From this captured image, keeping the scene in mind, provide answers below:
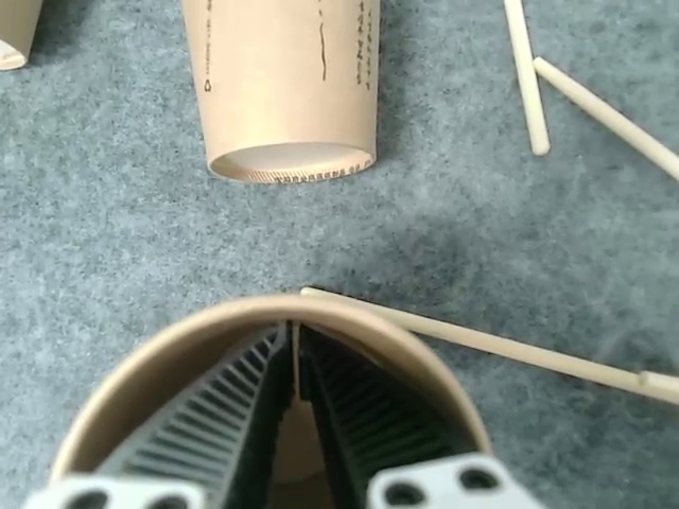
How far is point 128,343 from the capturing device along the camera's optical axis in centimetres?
17.7

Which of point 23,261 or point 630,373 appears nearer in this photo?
point 630,373

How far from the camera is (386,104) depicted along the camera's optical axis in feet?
0.575

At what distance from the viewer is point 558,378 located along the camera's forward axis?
0.155 m

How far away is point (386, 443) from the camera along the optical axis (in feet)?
0.265

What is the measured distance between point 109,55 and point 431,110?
0.427ft

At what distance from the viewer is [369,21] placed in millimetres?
137

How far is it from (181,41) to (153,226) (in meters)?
0.074

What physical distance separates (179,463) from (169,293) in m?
0.108

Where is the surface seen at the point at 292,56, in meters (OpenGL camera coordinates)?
(-0.012, 0.052, -0.125)

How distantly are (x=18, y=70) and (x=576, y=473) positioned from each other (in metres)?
0.258

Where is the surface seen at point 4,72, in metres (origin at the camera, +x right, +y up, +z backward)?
(-0.139, 0.077, -0.199)

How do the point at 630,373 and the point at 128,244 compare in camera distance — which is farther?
the point at 128,244

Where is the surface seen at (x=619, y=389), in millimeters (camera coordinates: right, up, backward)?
(89, -42, -152)

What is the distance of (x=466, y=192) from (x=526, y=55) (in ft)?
0.171

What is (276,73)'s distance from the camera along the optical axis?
125 millimetres

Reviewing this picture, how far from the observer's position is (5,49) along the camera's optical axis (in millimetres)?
186

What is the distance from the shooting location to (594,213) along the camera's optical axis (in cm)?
16.1

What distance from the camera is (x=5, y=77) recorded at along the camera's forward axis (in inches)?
7.82

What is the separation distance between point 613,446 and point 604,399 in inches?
0.58

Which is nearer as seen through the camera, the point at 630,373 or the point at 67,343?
the point at 630,373
